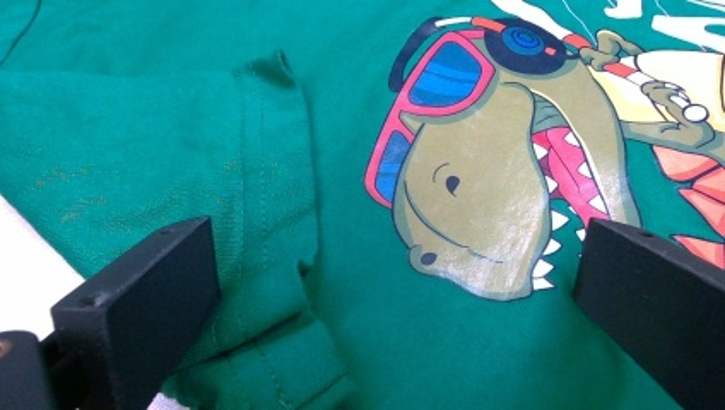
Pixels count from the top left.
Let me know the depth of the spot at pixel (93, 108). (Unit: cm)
10.5 cm
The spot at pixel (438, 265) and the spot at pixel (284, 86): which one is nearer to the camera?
the spot at pixel (438, 265)
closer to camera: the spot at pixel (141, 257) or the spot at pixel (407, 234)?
the spot at pixel (141, 257)
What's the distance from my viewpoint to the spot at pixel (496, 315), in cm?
9.3 cm
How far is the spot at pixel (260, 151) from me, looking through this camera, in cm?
10.0 cm
